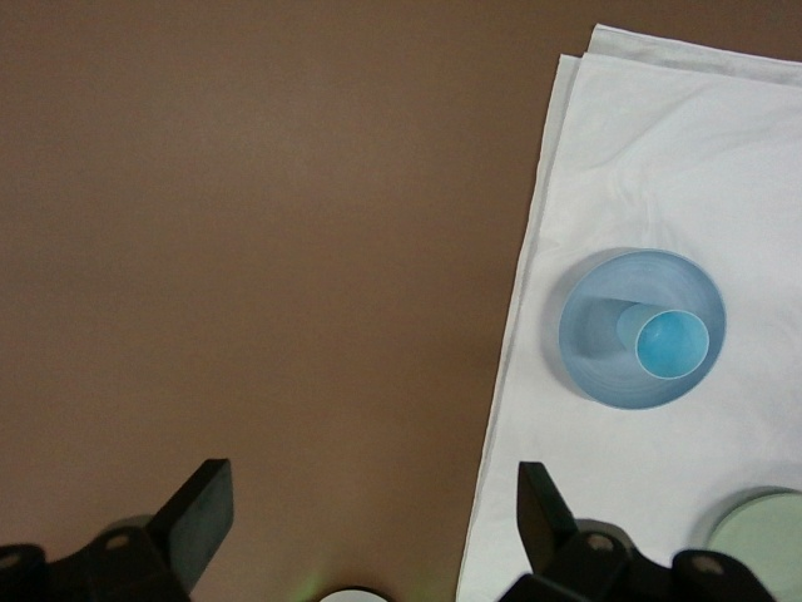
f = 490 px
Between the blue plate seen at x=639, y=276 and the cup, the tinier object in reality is the cup.
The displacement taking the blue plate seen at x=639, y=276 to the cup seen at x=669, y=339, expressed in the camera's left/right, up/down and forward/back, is 2.0cm to the right, 7.3cm down and 3.0cm back.
